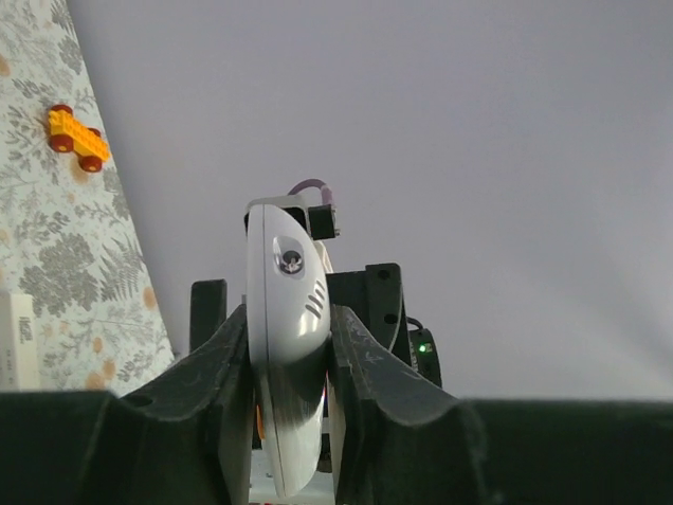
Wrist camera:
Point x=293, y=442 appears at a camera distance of 123 millimetres.
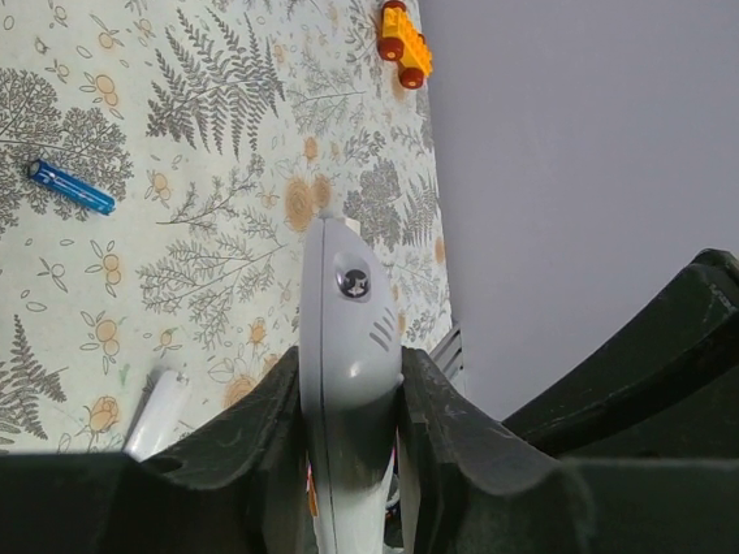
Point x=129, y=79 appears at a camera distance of 316 millimetres.
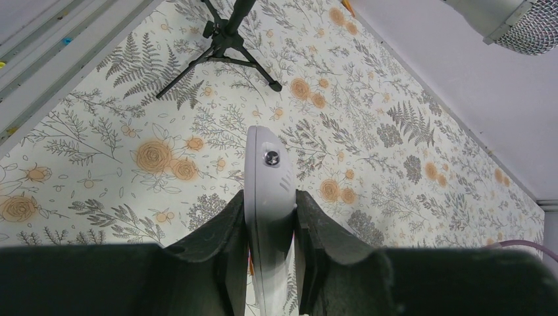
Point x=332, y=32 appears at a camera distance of 558 millimetres.
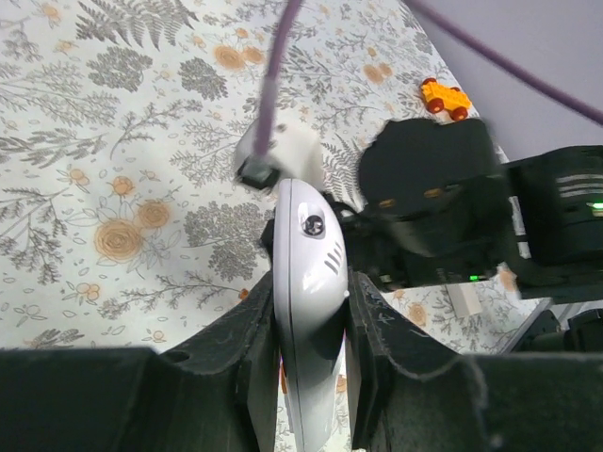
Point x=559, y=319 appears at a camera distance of 651 millimetres.
